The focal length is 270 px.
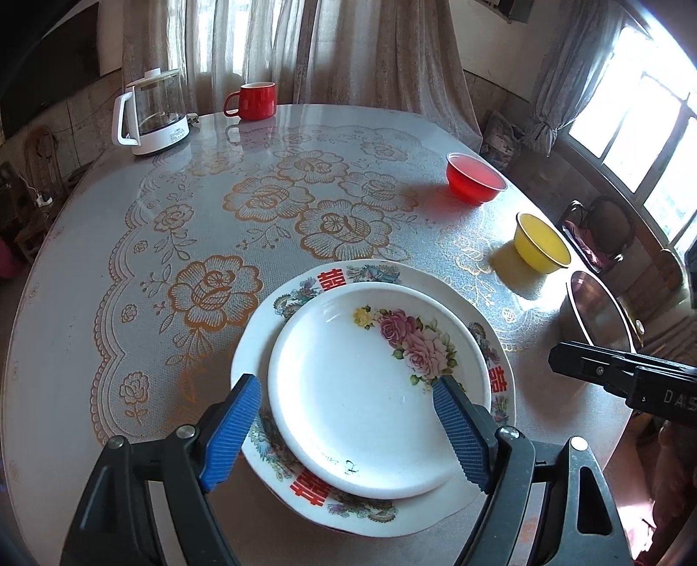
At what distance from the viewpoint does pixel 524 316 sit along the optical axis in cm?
26.7

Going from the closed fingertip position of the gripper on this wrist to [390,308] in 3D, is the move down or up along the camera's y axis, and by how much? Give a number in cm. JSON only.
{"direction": "up", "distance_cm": 3.2}

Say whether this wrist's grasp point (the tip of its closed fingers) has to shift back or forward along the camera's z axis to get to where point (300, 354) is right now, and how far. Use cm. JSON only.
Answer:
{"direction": "forward", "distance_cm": 4.9}

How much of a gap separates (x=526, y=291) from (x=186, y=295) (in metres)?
0.390

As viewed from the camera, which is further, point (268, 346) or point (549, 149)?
point (549, 149)

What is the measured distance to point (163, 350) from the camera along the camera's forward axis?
183mm

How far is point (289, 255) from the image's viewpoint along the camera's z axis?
10.22 inches

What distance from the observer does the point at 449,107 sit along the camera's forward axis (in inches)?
55.09

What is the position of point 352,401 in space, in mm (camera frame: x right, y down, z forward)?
(4, 69, 180)

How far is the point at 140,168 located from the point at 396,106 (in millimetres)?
1582

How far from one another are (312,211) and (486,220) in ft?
0.887

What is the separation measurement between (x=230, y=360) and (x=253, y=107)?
0.551m

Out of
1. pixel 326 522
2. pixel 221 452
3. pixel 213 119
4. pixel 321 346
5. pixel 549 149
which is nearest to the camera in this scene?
pixel 221 452

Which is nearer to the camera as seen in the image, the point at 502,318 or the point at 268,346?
the point at 268,346

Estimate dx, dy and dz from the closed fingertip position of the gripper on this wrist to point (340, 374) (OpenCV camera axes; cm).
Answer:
(-0.4, 1.6, 5.9)

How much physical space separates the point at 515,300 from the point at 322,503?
11.67 inches

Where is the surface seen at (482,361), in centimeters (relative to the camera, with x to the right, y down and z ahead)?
(10.1, 4.2, 17.9)

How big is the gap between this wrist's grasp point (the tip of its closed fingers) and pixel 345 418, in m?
0.060

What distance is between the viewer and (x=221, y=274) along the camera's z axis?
234 mm

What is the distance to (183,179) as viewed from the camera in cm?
31.8

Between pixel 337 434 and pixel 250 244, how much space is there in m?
0.202

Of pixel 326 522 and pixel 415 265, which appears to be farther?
pixel 415 265

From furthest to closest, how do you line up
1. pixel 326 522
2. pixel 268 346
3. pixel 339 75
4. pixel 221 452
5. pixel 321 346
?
pixel 339 75
pixel 321 346
pixel 268 346
pixel 326 522
pixel 221 452

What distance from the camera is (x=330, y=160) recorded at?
0.391 metres

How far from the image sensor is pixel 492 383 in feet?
0.573

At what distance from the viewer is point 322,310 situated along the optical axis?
19.5 cm

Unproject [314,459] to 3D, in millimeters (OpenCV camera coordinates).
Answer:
(-17, 84, 127)
